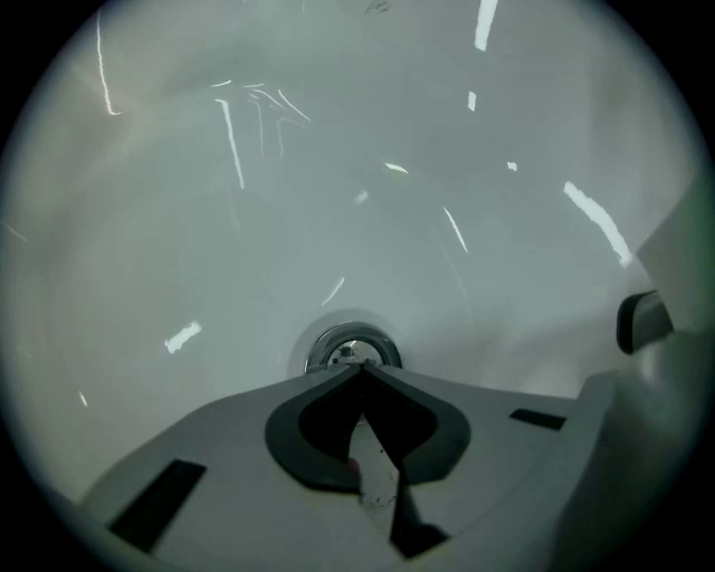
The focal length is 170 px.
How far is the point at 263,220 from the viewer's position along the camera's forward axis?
12.2cm

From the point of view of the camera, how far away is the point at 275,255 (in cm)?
12.2

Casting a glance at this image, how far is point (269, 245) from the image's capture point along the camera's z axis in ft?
0.395

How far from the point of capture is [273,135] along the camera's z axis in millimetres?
131

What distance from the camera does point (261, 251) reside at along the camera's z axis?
0.393ft

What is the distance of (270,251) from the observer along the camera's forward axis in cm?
12.1
